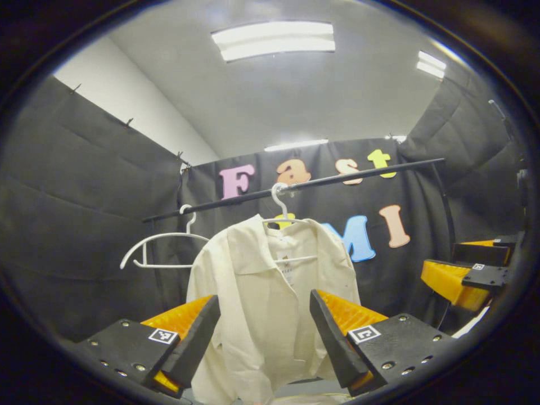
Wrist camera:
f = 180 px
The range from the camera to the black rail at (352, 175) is 398mm.
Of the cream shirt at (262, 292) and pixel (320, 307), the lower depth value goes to pixel (320, 307).
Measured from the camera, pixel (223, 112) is 1992mm away.
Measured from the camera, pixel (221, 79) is 1477mm away.
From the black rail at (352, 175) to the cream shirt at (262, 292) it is 352mm.
